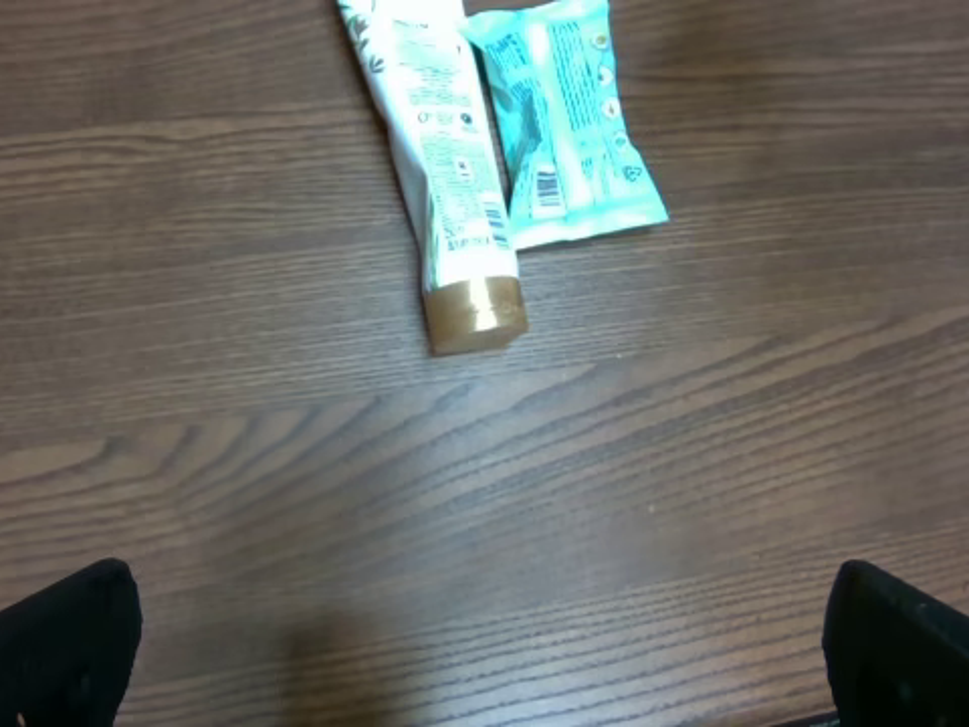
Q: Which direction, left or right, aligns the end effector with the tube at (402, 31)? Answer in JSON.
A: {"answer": "left"}
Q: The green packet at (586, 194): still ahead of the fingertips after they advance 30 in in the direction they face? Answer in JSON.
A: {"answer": false}
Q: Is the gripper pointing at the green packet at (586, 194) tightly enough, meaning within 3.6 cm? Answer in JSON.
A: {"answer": false}
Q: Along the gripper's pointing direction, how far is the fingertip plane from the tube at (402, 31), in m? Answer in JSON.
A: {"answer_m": 0.302}
